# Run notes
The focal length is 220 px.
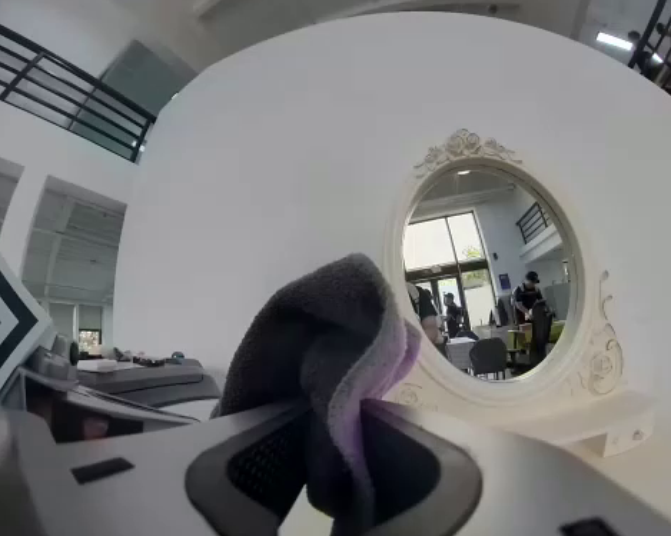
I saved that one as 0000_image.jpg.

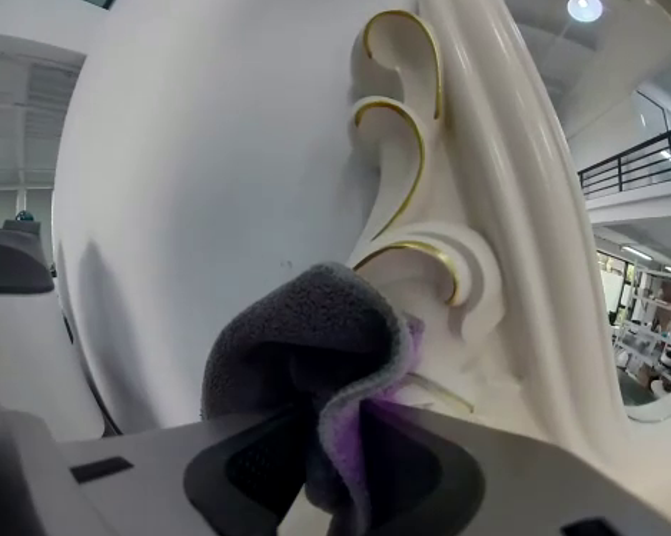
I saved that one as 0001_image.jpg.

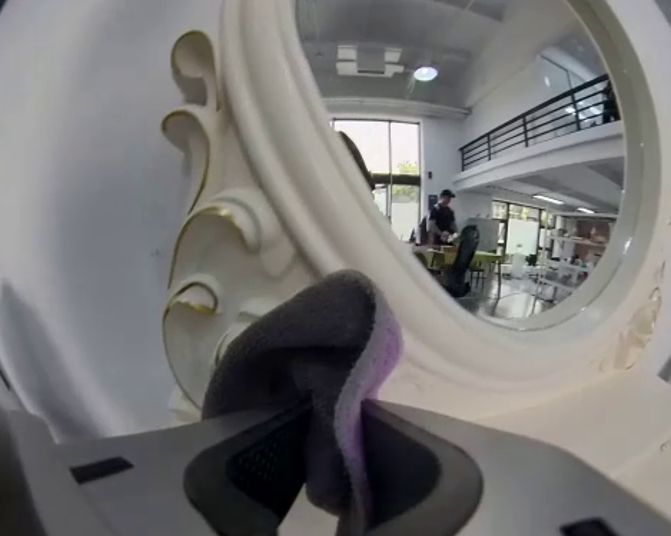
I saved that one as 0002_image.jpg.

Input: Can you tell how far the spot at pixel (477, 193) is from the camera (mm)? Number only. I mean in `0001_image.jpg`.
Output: 86
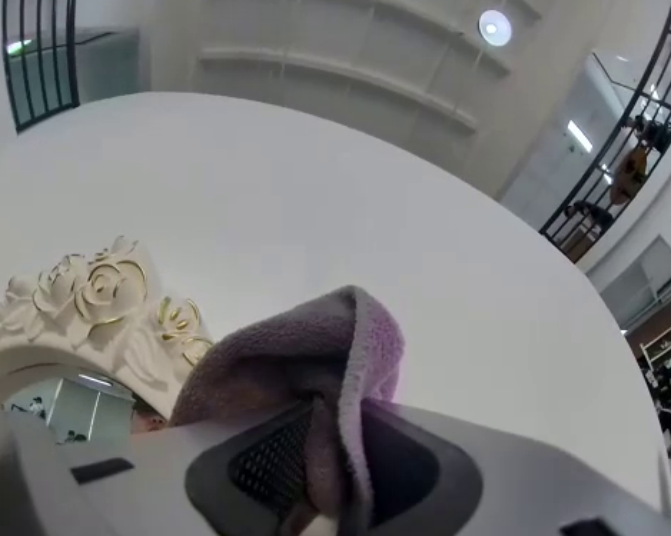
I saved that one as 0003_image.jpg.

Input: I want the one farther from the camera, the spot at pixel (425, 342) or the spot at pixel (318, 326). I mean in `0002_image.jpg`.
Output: spot at pixel (425, 342)
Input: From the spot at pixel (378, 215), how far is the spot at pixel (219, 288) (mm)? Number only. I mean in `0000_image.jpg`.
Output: 631
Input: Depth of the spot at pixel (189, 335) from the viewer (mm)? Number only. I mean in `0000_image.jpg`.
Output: 796
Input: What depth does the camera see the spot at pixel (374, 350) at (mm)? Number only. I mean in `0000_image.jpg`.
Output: 87
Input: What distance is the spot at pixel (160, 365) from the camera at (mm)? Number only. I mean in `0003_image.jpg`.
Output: 88
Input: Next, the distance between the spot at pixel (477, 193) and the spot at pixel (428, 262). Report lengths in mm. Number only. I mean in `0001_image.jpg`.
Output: 39
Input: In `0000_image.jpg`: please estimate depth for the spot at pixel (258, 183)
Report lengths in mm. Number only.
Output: 809
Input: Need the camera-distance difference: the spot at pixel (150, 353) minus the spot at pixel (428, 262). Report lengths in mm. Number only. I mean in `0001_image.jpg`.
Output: 179
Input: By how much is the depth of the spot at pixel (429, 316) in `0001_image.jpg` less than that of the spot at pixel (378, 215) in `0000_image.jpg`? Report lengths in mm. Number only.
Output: 504
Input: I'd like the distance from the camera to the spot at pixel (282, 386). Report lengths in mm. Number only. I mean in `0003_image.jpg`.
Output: 91
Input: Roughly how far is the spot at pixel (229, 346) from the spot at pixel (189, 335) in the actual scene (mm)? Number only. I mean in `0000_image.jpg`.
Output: 259
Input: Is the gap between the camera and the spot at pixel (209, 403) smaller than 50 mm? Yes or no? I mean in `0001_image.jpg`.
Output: no
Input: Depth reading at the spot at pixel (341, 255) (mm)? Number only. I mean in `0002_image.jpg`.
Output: 118
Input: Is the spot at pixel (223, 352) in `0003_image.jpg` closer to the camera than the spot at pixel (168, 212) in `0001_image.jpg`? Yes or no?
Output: yes
